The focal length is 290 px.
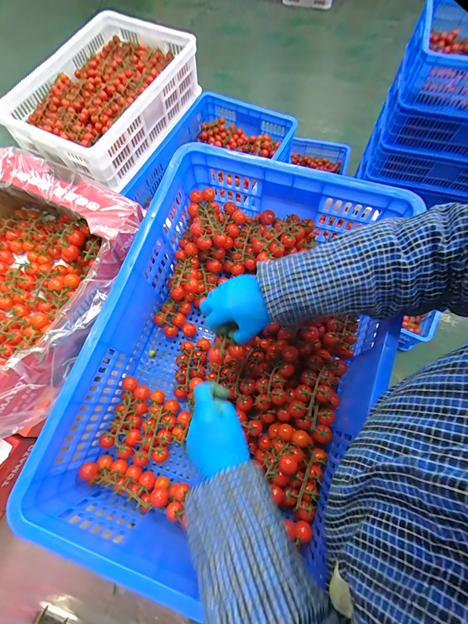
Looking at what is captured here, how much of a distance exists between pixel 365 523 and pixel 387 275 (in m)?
0.245

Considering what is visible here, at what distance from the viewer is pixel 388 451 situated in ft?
0.777

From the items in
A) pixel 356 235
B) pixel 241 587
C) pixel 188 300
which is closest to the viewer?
pixel 241 587

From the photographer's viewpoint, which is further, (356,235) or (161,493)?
(161,493)

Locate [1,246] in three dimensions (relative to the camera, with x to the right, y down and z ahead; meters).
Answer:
(-0.436, -0.120, 0.550)

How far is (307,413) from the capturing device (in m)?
0.438

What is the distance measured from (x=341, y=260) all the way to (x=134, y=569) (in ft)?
1.407

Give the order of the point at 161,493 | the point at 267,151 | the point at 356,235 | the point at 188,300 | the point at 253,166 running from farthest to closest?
the point at 267,151
the point at 188,300
the point at 253,166
the point at 161,493
the point at 356,235

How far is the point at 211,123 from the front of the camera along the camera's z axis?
3.981 ft

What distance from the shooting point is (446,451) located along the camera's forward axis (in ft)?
0.661

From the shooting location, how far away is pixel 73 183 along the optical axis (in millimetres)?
493

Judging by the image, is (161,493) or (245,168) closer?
(161,493)

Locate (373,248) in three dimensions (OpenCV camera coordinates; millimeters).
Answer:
(157, -70, 330)

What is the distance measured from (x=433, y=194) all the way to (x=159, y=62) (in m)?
1.272

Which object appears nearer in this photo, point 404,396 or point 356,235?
point 404,396

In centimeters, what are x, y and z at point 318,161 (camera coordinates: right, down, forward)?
(51.8, -91.0, 182.8)

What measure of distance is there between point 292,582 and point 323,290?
11.07 inches

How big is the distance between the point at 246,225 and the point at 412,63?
3.765 feet

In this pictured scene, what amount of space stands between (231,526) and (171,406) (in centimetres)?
26.9

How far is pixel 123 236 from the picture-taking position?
1.548 feet

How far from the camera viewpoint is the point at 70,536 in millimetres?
336

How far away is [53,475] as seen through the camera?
394 millimetres

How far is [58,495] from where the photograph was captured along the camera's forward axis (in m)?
0.406
